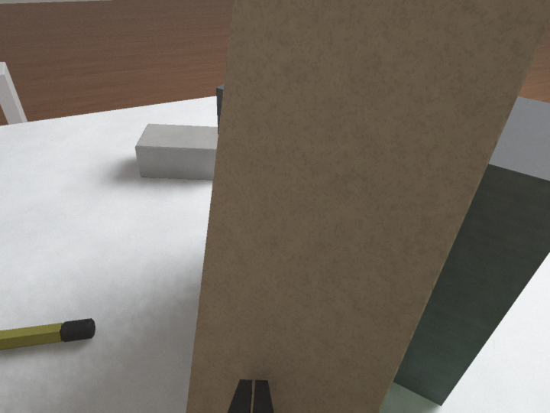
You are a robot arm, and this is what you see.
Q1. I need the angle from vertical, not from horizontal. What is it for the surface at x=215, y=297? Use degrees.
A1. 15°

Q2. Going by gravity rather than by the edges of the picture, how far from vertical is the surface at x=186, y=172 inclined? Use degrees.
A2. 0°

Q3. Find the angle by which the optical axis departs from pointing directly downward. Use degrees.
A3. 52°

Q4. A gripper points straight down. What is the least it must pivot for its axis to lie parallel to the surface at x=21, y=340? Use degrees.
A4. 31°

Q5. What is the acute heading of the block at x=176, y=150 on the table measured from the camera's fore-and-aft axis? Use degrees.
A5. 87°

